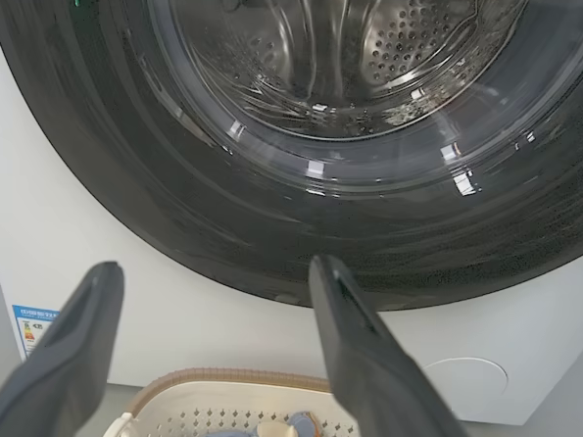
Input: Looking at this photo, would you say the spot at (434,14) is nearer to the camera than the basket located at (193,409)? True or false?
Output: True
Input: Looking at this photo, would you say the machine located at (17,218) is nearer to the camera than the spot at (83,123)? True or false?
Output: False
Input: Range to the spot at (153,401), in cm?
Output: Maybe 41.1 centimetres.
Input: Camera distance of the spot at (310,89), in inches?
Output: Depth: 14.7 inches.
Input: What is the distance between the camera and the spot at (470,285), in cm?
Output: 38.7 centimetres.
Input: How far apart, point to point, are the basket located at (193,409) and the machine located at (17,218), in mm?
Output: Looks like 229 millimetres.
